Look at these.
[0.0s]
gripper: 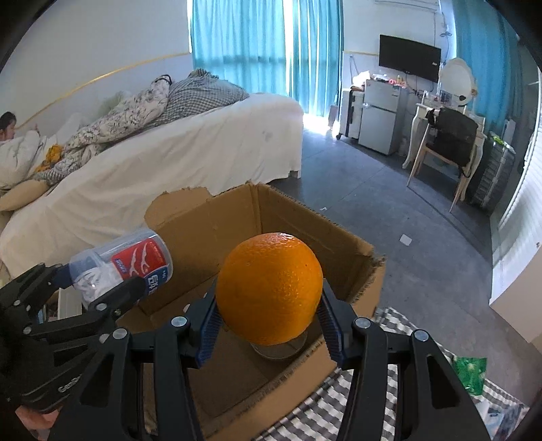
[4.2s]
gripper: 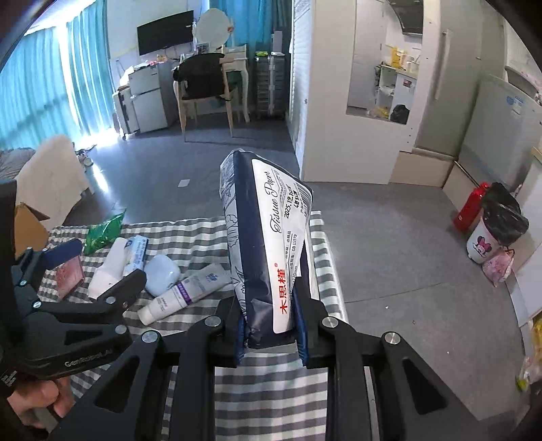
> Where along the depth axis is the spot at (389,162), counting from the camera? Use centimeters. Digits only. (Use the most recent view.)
111.3
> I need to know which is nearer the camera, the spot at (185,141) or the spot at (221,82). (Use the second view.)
spot at (221,82)
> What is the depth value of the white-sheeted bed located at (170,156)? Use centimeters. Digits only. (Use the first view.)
81.6
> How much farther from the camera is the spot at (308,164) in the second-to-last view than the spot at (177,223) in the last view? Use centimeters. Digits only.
146.7
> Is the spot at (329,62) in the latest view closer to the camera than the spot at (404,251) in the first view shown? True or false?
true
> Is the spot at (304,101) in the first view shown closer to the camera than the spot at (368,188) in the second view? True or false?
false
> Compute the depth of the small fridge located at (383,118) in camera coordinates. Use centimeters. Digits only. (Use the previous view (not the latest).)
172.3
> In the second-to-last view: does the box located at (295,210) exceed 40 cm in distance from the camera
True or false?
false
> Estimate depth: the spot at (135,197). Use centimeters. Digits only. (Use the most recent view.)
116.2
